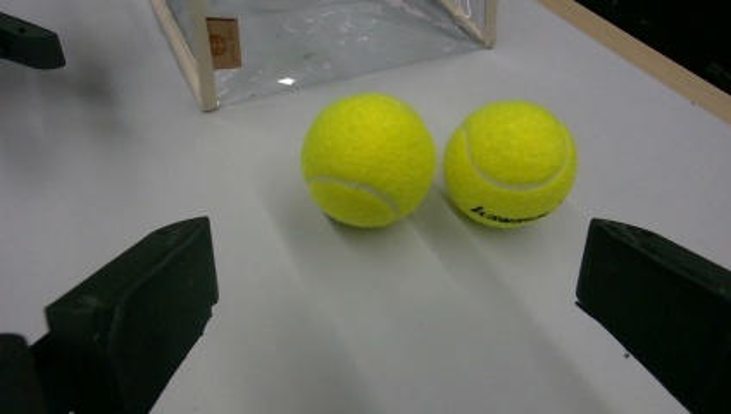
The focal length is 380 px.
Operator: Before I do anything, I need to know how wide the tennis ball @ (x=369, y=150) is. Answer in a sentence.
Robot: A gripper closing on the tennis ball @ (x=369, y=150) needs an opening of about 61 mm.
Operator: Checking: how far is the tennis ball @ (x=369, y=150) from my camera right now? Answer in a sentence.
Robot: Along the camera's viewing axis, the tennis ball @ (x=369, y=150) is 160 mm out.
